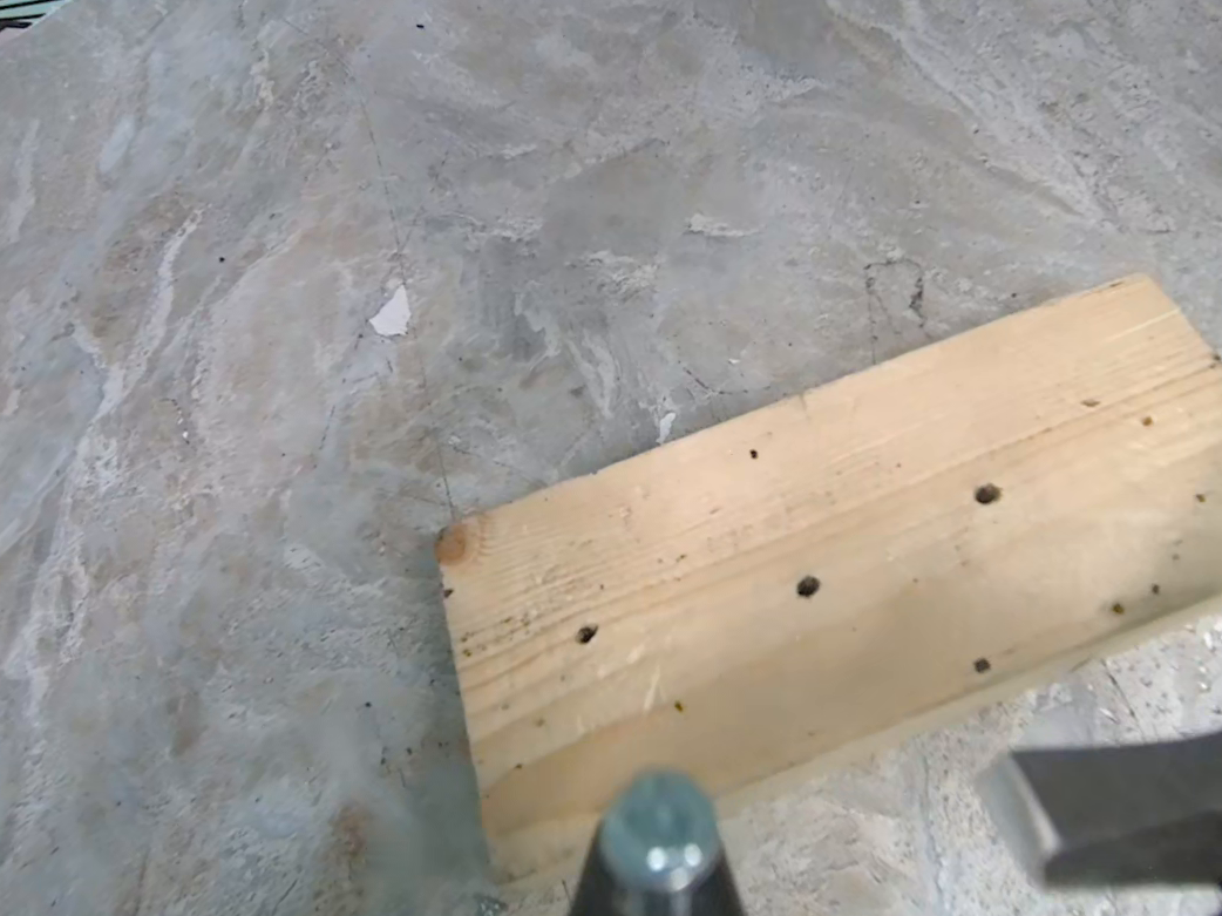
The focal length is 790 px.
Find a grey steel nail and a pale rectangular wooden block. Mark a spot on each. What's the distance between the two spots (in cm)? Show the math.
Grey steel nail: pixel (486, 913), depth: about 19.2 cm
Pale rectangular wooden block: pixel (1025, 492), depth: about 18.9 cm
Difference across the image: about 16.1 cm
Depth difference = 19.2 - 18.9 = 0.3 cm
Total distance = sqrt(difference across the image^2 + depth difference^2) = sqrt(16.1^2 + 0.3^2) = 16.1 cm
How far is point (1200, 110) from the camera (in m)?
0.294
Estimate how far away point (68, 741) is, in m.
0.227
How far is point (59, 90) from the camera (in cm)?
38.7
